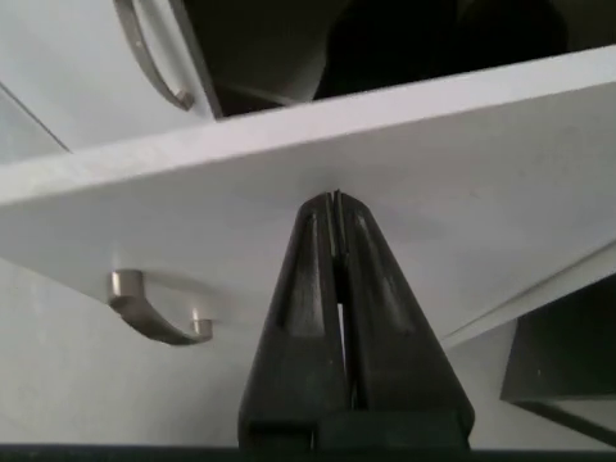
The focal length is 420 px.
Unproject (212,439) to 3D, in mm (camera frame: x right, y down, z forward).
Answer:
(-195, 421, 838)

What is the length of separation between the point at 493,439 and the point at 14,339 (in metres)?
1.077

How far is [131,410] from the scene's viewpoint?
2.888 feet

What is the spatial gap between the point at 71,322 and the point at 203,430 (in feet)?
1.360

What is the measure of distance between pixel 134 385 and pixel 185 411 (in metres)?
0.132

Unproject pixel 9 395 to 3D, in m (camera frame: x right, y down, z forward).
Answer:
(-0.671, 0.371, 0.920)

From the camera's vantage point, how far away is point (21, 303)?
1011 millimetres

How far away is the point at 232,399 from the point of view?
86.6 centimetres

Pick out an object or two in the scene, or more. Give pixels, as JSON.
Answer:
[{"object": "curved metal handle", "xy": [158, 320]}]

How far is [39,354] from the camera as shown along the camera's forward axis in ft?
3.117

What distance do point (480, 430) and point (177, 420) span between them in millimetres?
612

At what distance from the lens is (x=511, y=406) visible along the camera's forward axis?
0.836 meters

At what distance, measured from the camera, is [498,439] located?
814 mm

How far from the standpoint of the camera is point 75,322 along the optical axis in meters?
0.973

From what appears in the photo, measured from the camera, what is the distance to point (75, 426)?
0.878m
